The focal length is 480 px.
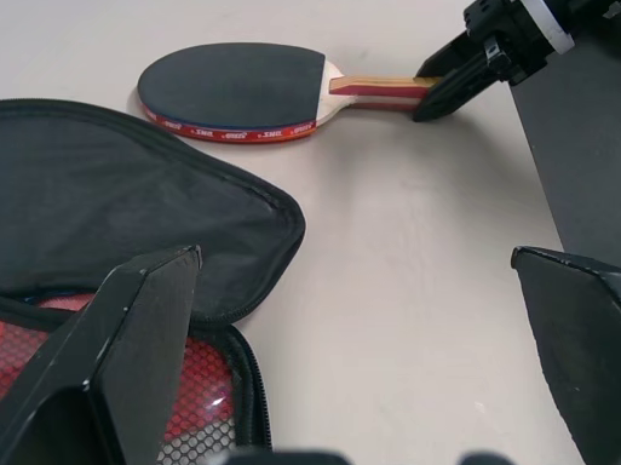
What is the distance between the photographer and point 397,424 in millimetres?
205

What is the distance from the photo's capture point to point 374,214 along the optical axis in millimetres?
295

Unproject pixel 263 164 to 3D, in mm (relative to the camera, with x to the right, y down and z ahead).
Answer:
(-32, -47, 327)

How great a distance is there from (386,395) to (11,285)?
188 millimetres

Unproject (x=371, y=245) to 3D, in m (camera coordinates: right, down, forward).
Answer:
(0.035, 0.007, 0.278)

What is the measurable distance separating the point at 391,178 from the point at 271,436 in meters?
0.18

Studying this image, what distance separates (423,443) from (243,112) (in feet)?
0.84

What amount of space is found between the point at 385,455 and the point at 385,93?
10.44 inches

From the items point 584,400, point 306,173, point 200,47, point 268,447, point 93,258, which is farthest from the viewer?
point 200,47

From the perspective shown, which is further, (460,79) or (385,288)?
(460,79)

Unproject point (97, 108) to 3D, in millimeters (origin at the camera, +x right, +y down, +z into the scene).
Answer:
(-157, -92, 351)

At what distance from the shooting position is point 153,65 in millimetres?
404

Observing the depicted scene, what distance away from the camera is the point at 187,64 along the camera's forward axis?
1.335 feet

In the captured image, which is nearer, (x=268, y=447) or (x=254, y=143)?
(x=268, y=447)

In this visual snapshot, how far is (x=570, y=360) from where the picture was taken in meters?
0.08

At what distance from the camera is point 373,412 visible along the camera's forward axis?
20.8 centimetres

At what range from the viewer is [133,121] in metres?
0.34

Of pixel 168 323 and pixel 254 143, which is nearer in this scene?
pixel 168 323

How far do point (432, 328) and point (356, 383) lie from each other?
1.96 inches

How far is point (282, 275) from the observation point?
259mm

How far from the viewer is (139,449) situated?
0.228 feet

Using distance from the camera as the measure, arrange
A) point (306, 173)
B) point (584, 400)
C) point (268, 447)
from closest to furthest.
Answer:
1. point (584, 400)
2. point (268, 447)
3. point (306, 173)

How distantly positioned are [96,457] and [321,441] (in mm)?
152
